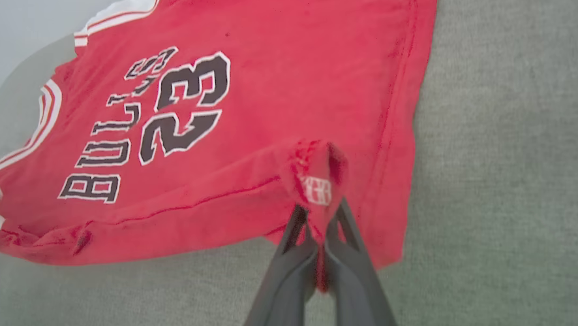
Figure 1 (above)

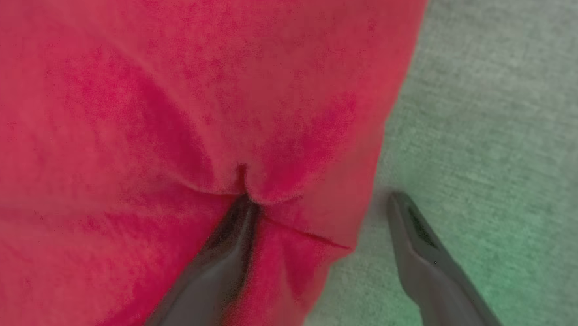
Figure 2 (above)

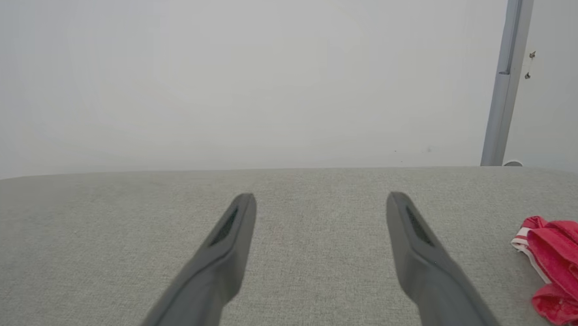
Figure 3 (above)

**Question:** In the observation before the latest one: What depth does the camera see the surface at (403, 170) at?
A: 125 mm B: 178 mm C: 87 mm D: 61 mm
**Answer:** C

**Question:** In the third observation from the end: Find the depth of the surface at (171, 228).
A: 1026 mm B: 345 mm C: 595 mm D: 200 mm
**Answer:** D

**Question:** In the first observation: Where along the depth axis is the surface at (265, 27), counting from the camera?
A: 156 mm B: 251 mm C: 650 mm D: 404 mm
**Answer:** B

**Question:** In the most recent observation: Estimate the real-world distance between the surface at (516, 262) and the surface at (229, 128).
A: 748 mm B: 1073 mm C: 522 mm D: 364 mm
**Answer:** C

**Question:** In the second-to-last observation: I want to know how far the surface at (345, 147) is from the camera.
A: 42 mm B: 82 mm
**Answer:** B

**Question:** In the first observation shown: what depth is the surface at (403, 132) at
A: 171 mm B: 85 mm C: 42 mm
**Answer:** A

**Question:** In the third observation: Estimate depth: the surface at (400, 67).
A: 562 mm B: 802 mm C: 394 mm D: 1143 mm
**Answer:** A

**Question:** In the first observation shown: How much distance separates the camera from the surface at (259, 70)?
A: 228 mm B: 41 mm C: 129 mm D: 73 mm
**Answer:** A

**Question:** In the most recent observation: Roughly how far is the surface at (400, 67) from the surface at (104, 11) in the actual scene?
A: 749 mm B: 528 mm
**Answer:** B

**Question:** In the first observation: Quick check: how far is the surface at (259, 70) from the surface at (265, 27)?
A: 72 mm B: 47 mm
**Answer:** B

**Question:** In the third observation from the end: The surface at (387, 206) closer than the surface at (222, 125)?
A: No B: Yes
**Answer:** B

